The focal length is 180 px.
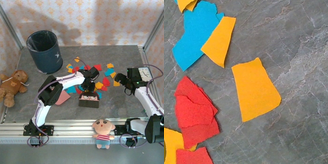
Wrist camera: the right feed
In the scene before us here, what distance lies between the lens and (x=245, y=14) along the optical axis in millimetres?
232

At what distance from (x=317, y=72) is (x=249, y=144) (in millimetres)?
111

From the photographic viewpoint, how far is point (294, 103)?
19.9cm

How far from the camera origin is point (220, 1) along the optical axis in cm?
24.7

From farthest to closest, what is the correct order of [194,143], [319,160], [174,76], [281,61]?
[174,76]
[194,143]
[281,61]
[319,160]

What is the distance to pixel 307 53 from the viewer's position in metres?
0.20

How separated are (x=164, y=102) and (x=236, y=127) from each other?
112mm

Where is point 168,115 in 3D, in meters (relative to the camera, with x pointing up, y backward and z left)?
(-0.044, -0.255, 0.104)

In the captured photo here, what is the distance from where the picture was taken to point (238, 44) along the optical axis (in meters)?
0.23

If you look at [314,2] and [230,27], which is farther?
[230,27]

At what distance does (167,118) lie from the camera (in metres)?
0.26

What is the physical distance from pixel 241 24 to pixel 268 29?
3.6 cm

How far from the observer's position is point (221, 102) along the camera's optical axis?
0.752 feet

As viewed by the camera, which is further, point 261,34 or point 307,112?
point 261,34

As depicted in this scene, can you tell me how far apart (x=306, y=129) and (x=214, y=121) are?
107 mm

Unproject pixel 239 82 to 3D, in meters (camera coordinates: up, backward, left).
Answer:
(-0.001, -0.223, 0.007)

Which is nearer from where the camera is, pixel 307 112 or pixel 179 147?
pixel 307 112

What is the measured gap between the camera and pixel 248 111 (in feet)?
0.71

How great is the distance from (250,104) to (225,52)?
7.2cm

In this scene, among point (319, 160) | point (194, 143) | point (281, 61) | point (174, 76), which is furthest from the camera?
point (174, 76)

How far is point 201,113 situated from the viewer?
0.23 metres

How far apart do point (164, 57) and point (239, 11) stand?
0.13 m

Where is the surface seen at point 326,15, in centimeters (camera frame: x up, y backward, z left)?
(7.5, -19.7, -9.0)
